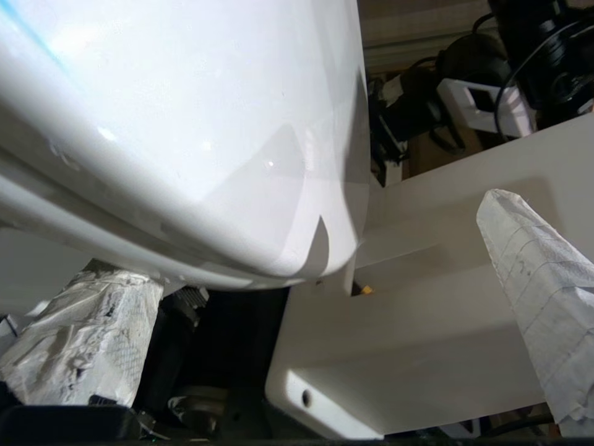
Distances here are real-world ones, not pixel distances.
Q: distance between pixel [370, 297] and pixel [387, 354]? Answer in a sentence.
My estimate is 4.1 centimetres.
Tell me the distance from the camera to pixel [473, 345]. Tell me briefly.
Maybe 22.9 centimetres.
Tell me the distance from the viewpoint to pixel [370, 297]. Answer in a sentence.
I'd say 27.1 centimetres.
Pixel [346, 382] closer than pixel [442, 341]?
no
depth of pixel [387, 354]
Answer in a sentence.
It's about 24.2 centimetres away.
